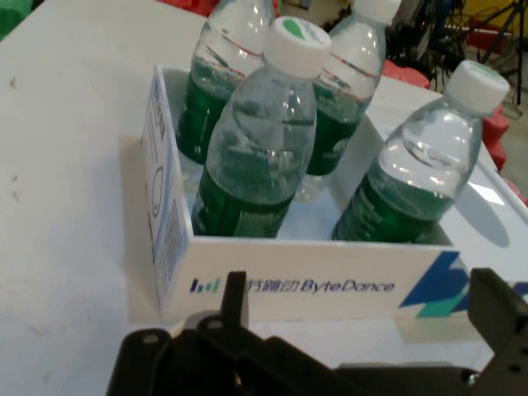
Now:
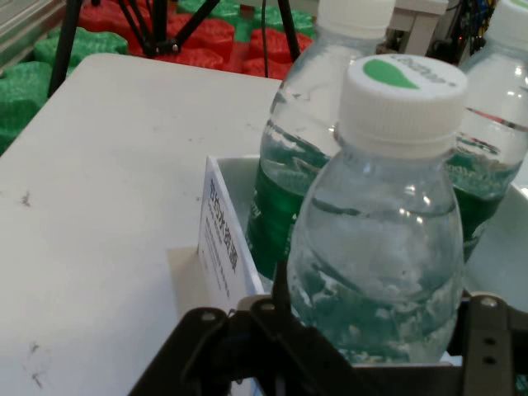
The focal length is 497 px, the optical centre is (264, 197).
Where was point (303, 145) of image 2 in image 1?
[218, 60]
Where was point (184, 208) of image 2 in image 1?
[136, 110]
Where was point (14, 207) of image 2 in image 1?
[5, 87]
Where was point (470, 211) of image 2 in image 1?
[332, 131]
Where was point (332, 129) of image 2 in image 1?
[238, 52]
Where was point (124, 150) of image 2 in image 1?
[92, 60]
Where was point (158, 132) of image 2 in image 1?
[123, 51]
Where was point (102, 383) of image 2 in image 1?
[62, 206]
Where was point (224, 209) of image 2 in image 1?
[162, 100]
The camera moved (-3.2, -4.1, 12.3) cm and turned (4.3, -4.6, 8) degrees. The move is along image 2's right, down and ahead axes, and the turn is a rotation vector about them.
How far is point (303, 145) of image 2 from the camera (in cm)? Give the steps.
Match in image 1: (218, 60)
Lens distortion: small
Without the rotation = (218, 60) rotated by (-4.3, 4.6, -8) degrees = (243, 105)
Shift in x = 243 - 303 = -60 px
Pixels from centre = 243 - 264 = -21 px
Depth = (focal length · move right - pixels from centre · move ahead) / shift = (497 · (-3.2) - (-21) · 12.3) / (-60) = (-1590.4 - (-258.3)) / (-60) = -1332.1 / (-60) = 22.2 cm
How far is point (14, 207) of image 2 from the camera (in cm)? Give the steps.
Match in image 1: (5, 87)
Lens distortion: small
Without the rotation = (5, 87) rotated by (-4.3, 4.6, -8) degrees = (47, 161)
Shift in y = 161 - 207 = -46 px
Pixels from centre = 161 - 197 = -36 px
Depth = (focal length · move down - pixels from centre · move ahead) / shift = (497 · (-4.1) - (-36) · 12.3) / (-46) = (-2037.7 - (-442.8)) / (-46) = -1594.9 / (-46) = 34.7 cm
